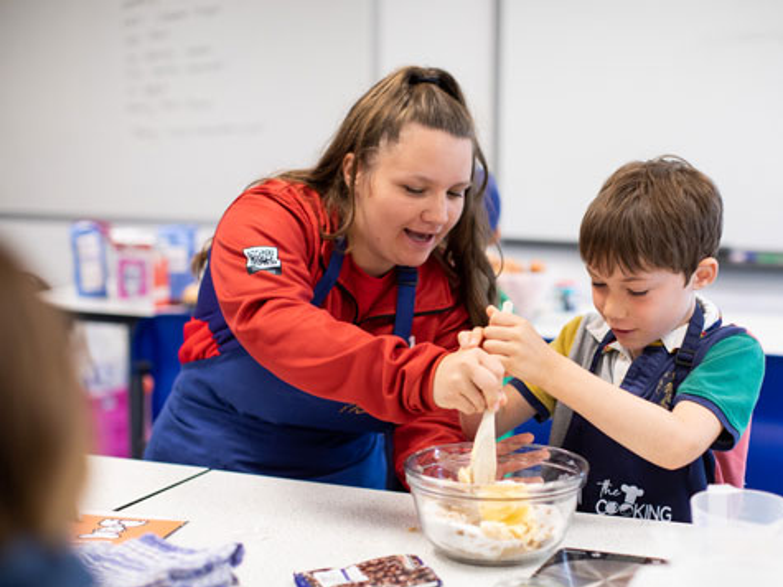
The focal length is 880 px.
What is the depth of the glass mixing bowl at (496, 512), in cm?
110.3
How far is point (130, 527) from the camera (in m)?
1.17
